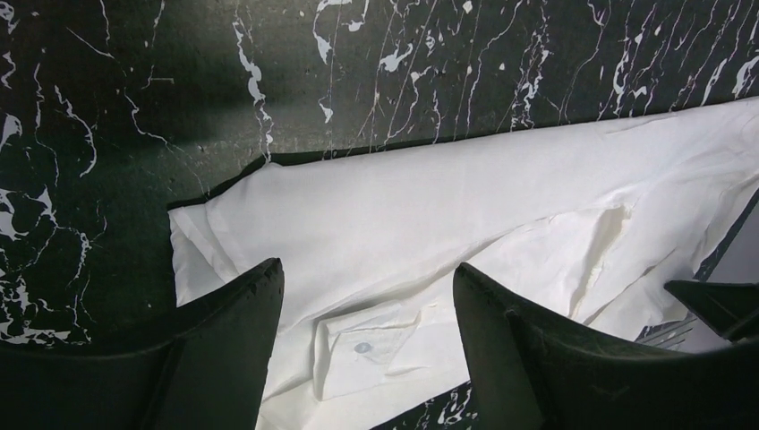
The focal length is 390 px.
Is the cloth at pixel column 430, row 205 within 6cm of the gripper's fingertips, taking the shortest straight path? (yes/no) -> no
After a forward step of 5cm, would the gripper's fingertips sit short of the snap button at pixel column 362, row 347? (yes/no) -> no
When the cloth at pixel column 430, row 205 is moved to the snap button at pixel column 362, row 347, is the motion up or down in the image? -> down
